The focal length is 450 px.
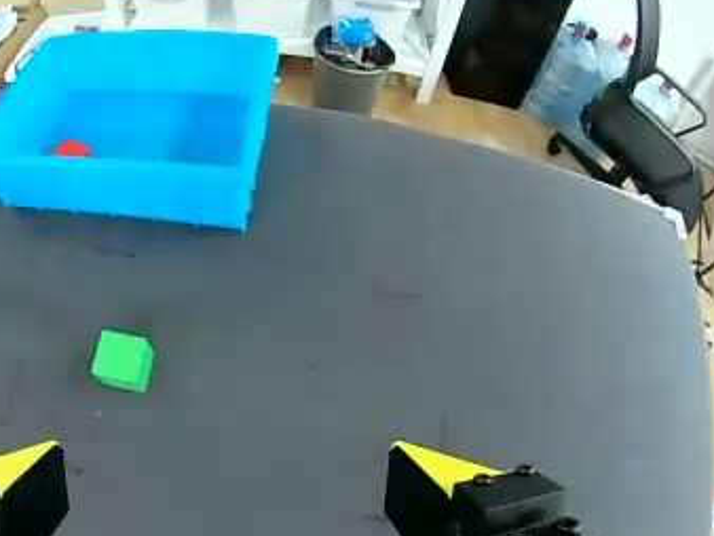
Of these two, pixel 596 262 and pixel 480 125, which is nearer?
pixel 596 262

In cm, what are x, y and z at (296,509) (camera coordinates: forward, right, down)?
(24.5, -3.1, 14.8)

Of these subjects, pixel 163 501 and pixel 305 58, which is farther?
pixel 305 58

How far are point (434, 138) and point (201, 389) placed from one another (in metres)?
0.312

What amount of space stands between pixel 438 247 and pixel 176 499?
267 mm

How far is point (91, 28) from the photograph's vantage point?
4.192 feet

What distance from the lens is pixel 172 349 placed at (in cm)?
27.3

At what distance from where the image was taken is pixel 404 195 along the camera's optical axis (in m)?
0.378

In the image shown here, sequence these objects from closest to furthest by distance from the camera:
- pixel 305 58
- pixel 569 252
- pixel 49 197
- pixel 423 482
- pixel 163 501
pixel 423 482, pixel 163 501, pixel 49 197, pixel 569 252, pixel 305 58

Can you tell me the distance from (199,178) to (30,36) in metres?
1.635

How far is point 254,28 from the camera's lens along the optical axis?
51.74 inches

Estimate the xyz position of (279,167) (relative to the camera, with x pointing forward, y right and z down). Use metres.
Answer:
(0.363, -0.062, -0.084)

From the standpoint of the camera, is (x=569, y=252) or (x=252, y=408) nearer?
(x=252, y=408)

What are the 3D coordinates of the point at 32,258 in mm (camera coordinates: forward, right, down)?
(278, -246, -11)

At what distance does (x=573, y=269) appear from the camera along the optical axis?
38.5cm

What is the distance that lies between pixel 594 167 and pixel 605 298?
134.6cm

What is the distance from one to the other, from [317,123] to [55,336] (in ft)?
0.946

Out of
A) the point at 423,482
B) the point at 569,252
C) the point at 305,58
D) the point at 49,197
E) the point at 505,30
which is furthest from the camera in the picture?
the point at 305,58

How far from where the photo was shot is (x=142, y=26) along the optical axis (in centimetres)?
127.7

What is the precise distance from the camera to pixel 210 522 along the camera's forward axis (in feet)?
0.749

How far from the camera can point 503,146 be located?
154.0cm

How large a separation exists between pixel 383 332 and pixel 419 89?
141.0 cm

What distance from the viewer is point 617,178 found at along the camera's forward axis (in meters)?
1.378
